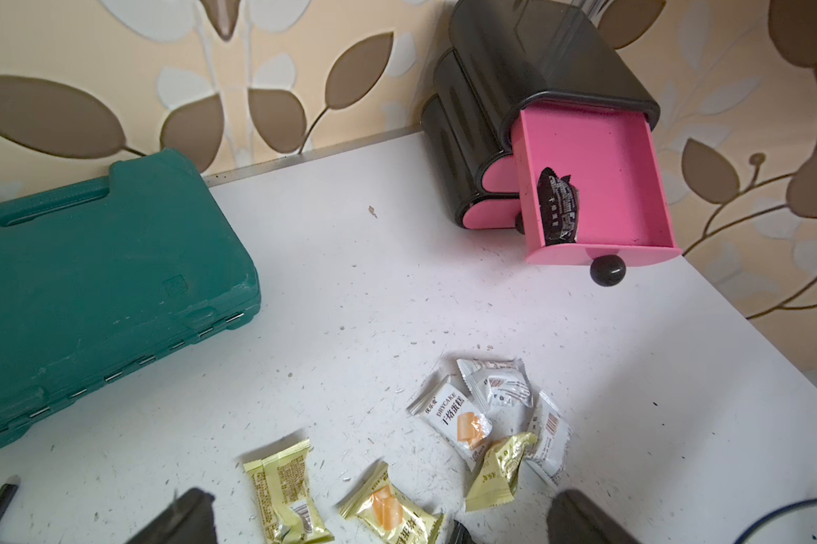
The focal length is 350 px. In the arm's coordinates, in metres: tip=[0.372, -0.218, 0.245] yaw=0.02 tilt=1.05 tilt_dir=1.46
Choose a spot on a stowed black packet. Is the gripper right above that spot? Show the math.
Stowed black packet: pixel (559, 207)
Spot straight below the gripper: (324, 533)
Error right in the picture ≈ 0.194 m
Error up in the picture ≈ 0.250 m
Picture right, in the arm's axes = (cos(yaw), sin(yaw)) = (cos(0.02), sin(0.02)) = (1.000, 0.020)
Picture up, in the arm's axes = (-sin(yaw), cos(yaw)) = (-0.020, 1.000)
Move = error right · picture right + error up · picture up = 0.194 · (1.000, 0.020) + 0.250 · (-0.020, 1.000) = (0.189, 0.254) m
New position = tip + move = (0.372, -0.218) + (0.189, 0.254) = (0.561, 0.036) m
Distance to move = √(0.189² + 0.254²) = 0.317 m
Lined up (within 0.02 m)? 0.317 ≥ 0.02, so no
